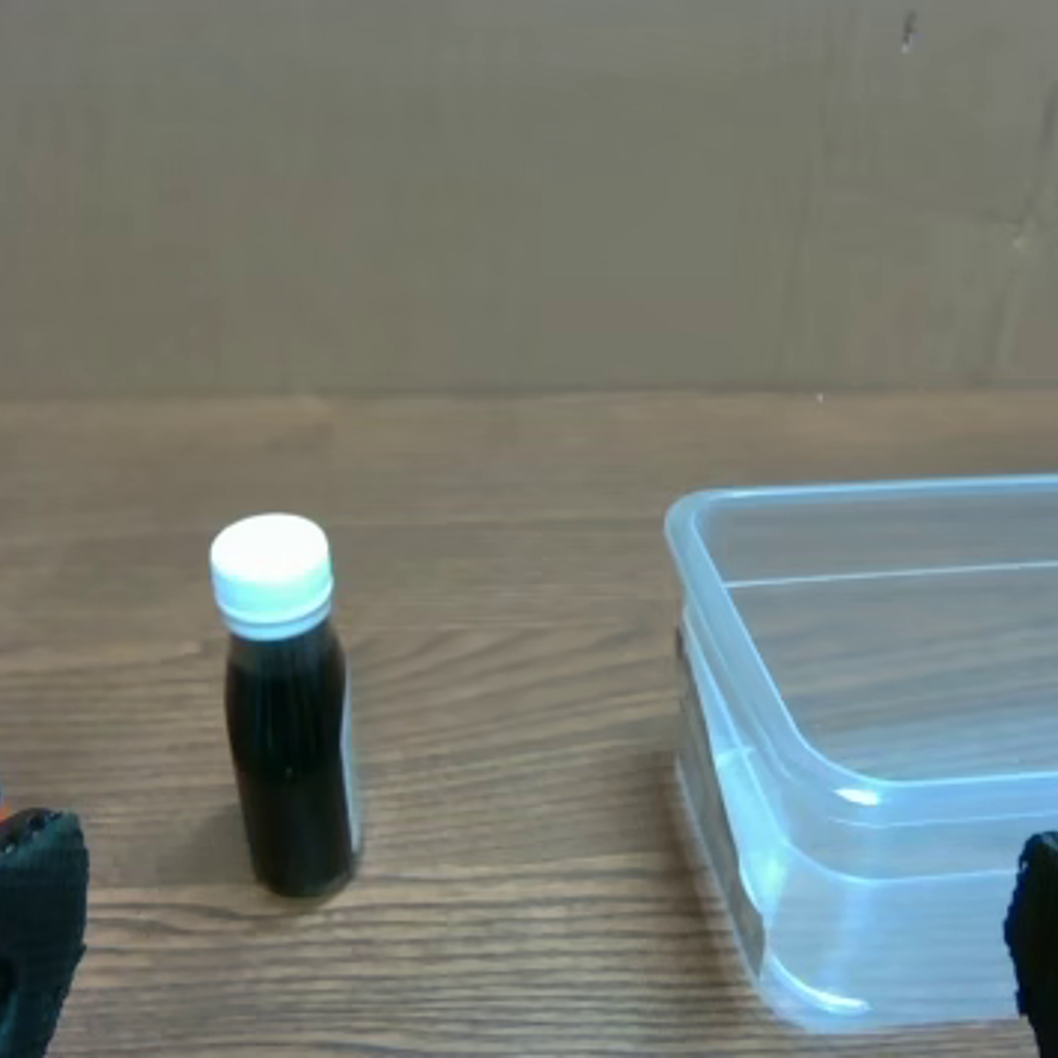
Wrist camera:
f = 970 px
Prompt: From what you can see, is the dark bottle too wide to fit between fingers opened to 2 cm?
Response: yes

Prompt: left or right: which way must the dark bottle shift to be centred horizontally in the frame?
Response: right

